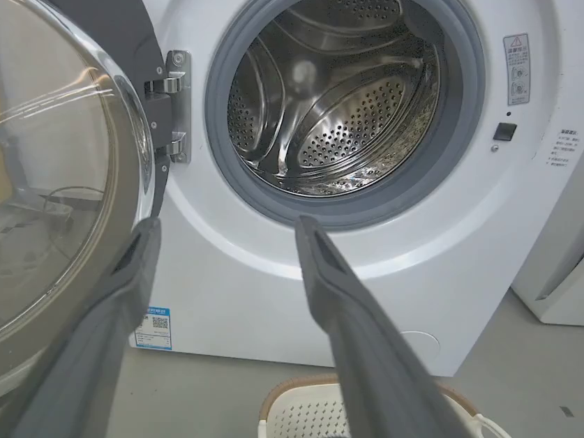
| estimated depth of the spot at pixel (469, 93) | 0.43 meters |
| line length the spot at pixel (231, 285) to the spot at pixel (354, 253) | 0.20 meters |
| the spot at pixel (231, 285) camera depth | 0.54 meters |
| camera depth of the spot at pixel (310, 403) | 0.50 meters |
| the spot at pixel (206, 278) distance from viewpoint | 0.53 meters |
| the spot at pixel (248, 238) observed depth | 0.51 meters |
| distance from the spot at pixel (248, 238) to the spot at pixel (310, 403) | 0.25 meters |
